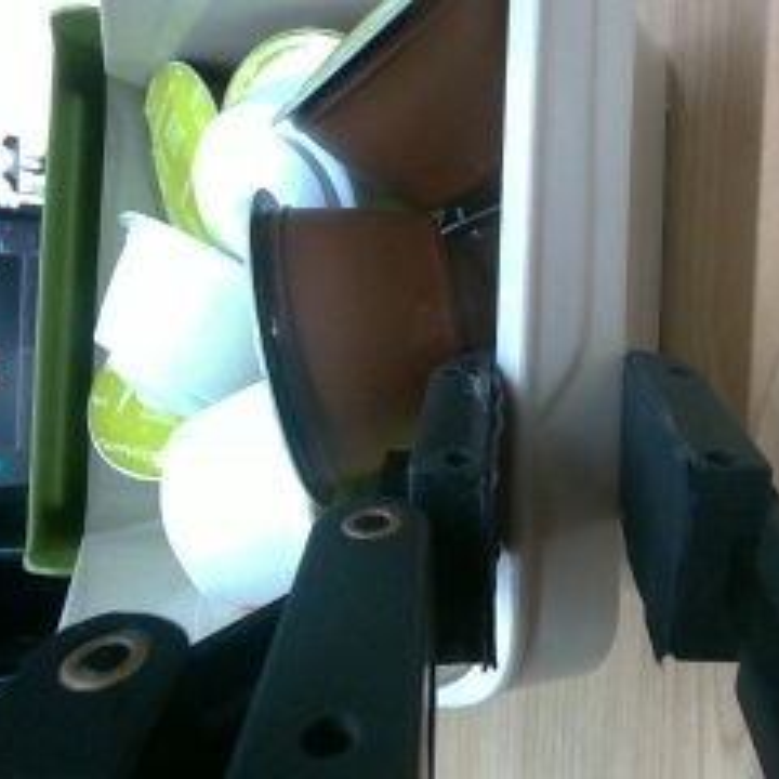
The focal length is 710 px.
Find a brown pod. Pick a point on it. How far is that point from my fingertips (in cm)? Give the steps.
Where the fingertips would meet: at (553, 436), depth ~ 11.4 cm
Brown pod: at (352, 271), depth ~ 9.0 cm
Forward = object depth - fingertip depth = 9.0 - 11.4 = -2.4 cm
Right of the fingertips ~ -2.8 cm
Down from the fingertips ~ -2.3 cm
Straight-line distance = sqrt(forward**2 + right**2 + down**2) = sqrt((-2.4)**2 + (-2.8)**2 + (-2.3)**2) = 4.3 cm
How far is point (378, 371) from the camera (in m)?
0.089
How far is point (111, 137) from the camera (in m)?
0.198
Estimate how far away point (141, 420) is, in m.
0.181
